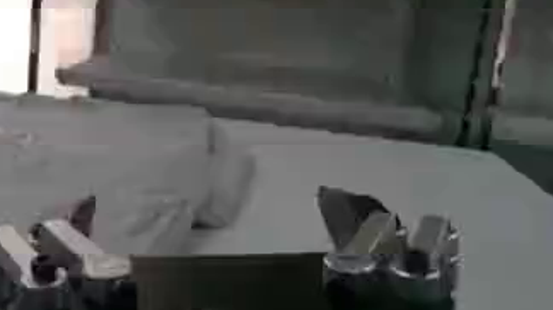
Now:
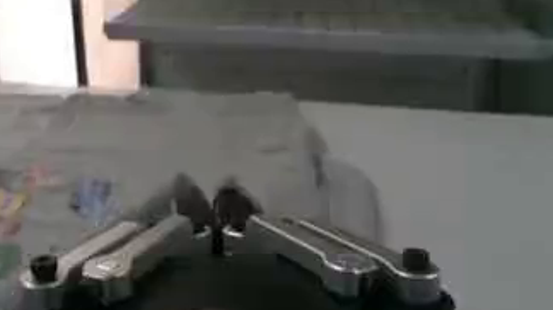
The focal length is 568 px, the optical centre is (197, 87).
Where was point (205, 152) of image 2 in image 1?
[126, 133]
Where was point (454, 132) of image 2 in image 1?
[325, 141]
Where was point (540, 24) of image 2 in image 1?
[431, 103]
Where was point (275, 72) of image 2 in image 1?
hidden
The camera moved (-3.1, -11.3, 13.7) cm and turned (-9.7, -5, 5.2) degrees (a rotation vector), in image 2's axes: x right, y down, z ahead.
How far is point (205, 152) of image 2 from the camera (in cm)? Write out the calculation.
Match in image 1: (126, 133)
Lens distortion: small
Without the rotation = (126, 133) rotated by (9.7, 5, -5.2) degrees = (176, 41)
Shift in y = 41 - 152 = -111 px
Pixels from centre = 41 - 87 = -46 px
Depth = (focal length * move down - pixels from centre * move ahead) / shift = (568 * (-11.3) - (-46) * 13.7) / (-111) = (-6418.4 - (-630.2)) / (-111) = -5788.2 / (-111) = 52.1 cm
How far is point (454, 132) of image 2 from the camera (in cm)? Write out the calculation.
Match in image 1: (325, 141)
Lens distortion: small
Without the rotation = (325, 141) rotated by (9.7, 5, -5.2) degrees = (378, 30)
Shift in y = 30 - 132 = -102 px
Pixels from centre = 30 - 87 = -57 px
Depth = (focal length * move down - pixels from centre * move ahead) / shift = (568 * (-11.3) - (-57) * 13.7) / (-102) = (-6418.4 - (-780.9)) / (-102) = -5637.5 / (-102) = 55.3 cm
